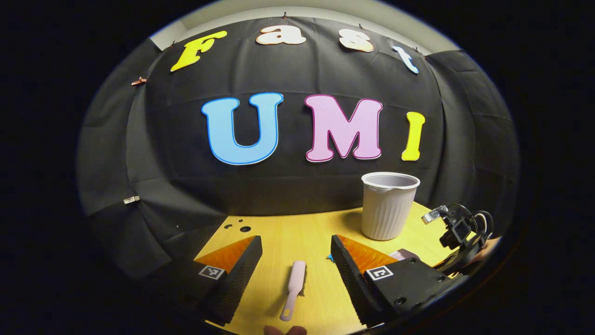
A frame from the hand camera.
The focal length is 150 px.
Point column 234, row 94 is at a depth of 51.6 centimetres.
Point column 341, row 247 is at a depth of 11.4 centimetres.
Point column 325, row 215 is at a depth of 75.0 centimetres.
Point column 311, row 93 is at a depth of 56.3 centimetres.
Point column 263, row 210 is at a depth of 69.4 centimetres.
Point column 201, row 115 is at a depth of 51.0 centimetres.
